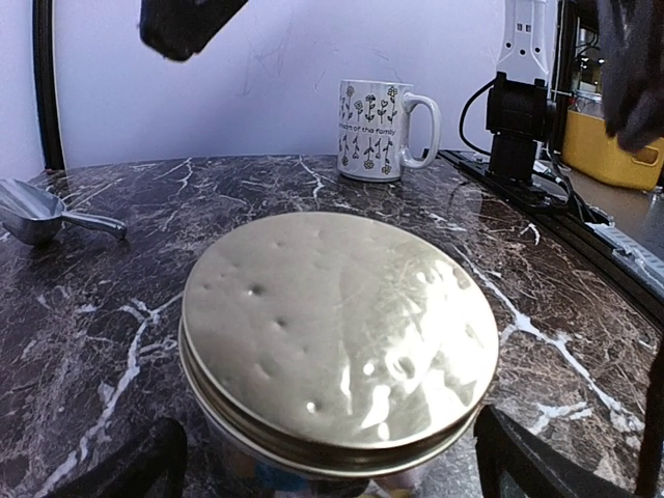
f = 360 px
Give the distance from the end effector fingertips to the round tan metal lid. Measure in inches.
1.6
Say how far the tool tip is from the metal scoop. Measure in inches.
13.3
